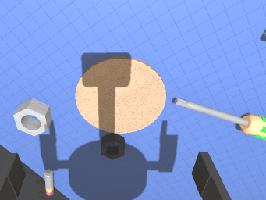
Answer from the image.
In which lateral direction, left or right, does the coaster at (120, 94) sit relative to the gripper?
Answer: right
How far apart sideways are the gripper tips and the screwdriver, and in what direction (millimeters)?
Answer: 137 to the right
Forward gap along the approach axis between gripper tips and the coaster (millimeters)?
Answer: 84
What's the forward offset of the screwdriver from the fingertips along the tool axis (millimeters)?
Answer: 63
